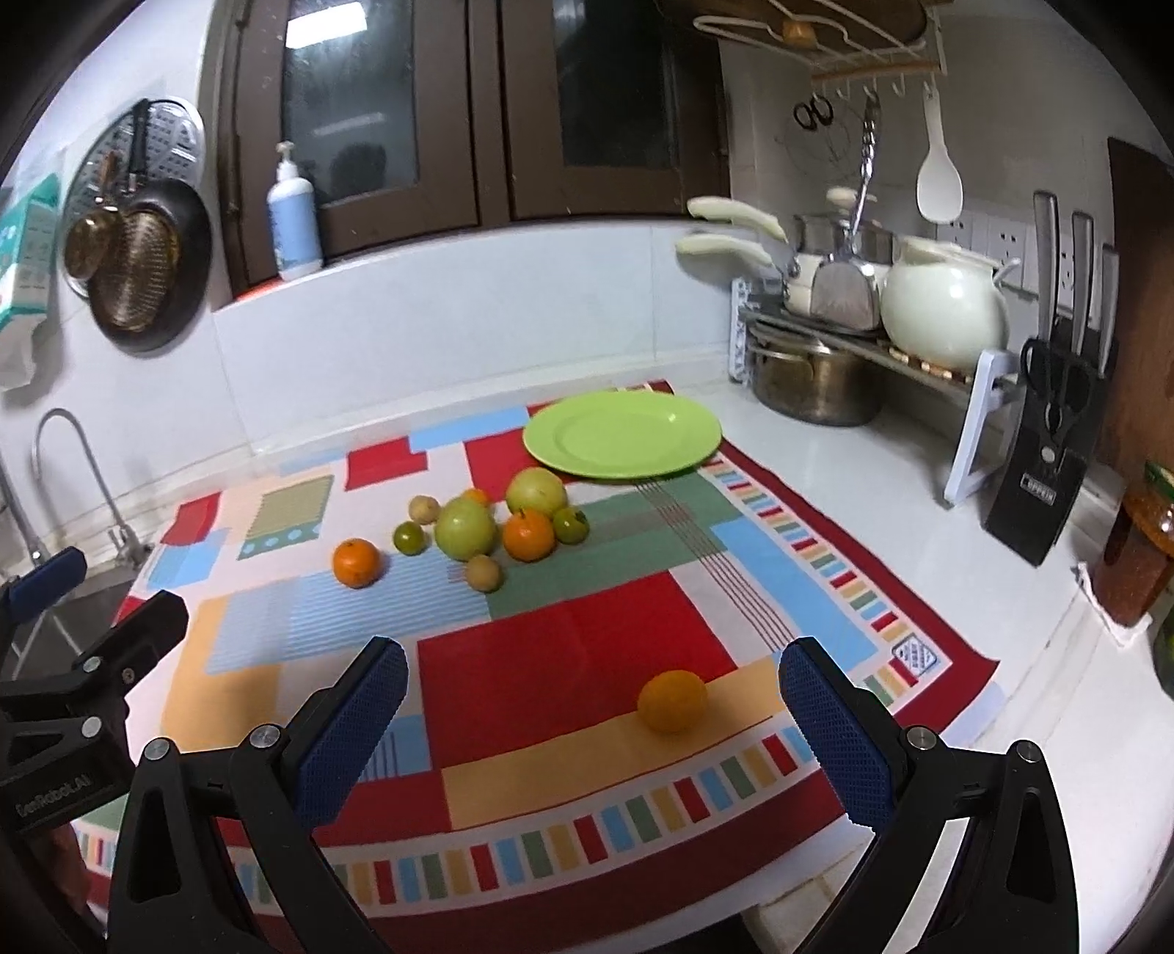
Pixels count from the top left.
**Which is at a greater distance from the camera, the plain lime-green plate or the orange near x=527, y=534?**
the plain lime-green plate

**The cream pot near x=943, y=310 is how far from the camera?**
around 12.0 in

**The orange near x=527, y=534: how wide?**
around 1.6 in

